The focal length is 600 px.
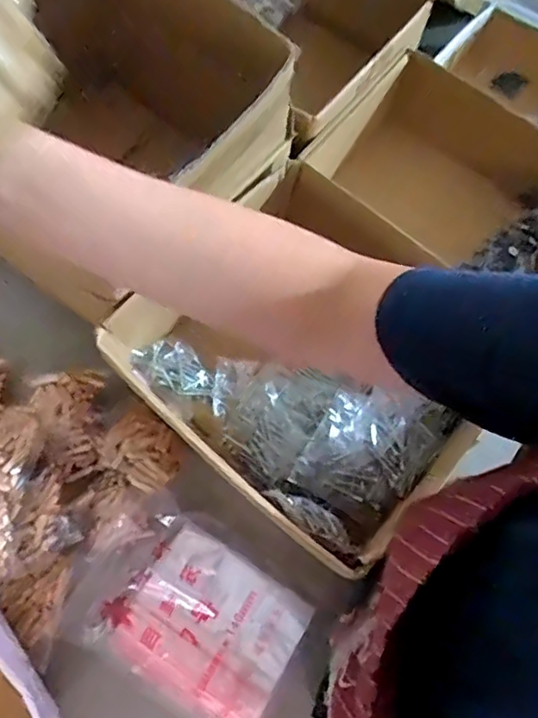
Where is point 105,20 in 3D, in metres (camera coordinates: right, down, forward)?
(-0.176, -0.365, 0.629)

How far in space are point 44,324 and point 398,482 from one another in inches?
19.71

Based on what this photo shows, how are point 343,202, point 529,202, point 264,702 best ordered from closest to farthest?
point 264,702 < point 343,202 < point 529,202

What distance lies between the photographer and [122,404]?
0.58 metres

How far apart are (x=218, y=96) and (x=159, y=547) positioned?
465 mm

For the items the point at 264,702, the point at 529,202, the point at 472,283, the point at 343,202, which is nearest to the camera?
the point at 472,283

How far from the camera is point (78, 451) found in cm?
57.9

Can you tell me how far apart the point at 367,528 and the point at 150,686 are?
23.1 cm

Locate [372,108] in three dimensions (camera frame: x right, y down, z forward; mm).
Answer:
(139, -337, 792)

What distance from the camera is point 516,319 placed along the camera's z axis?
0.29m

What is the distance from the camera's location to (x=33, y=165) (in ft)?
1.01

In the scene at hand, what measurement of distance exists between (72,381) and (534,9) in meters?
0.72

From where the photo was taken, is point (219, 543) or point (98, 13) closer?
point (219, 543)

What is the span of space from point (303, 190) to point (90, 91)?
33.3cm

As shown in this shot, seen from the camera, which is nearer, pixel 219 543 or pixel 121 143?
pixel 219 543

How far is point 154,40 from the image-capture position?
615 mm

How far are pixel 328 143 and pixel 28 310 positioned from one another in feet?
1.70

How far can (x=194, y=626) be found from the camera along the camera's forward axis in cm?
53.6

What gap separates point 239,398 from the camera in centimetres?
60.3

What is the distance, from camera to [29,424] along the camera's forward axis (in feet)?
1.80

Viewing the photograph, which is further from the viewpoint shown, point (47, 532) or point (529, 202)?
point (529, 202)

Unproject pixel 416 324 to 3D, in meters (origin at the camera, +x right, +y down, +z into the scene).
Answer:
(0.079, -0.019, 0.322)

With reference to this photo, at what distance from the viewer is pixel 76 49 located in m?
0.68
